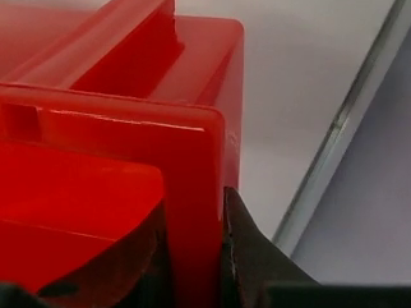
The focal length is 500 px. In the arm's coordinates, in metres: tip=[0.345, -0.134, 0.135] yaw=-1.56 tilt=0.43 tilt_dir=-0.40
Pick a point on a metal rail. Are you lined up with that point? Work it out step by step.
Metal rail: pixel (391, 34)
Going straight down, the gripper lands at: (171, 60)
Error right in the picture: about 0.121 m
Error up in the picture: about 0.006 m
Picture right, in the arm's axes = (cos(yaw), sin(yaw)) = (cos(-1.56), sin(-1.56)) = (0.011, -1.000)
Picture up, in the arm's axes = (-sin(yaw), cos(yaw)) = (1.000, 0.011)
Move = error right * picture right + error up * picture up = 0.121 * (0.011, -1.000) + 0.006 * (1.000, 0.011) = (0.007, -0.121) m
New position = tip + move = (0.345, -0.134) + (0.007, -0.121) = (0.352, -0.255) m
Distance to move = sqrt(0.007^2 + (-0.121)^2) = 0.121 m
Lined up (within 0.02 m)? 0.121 >= 0.02, so no
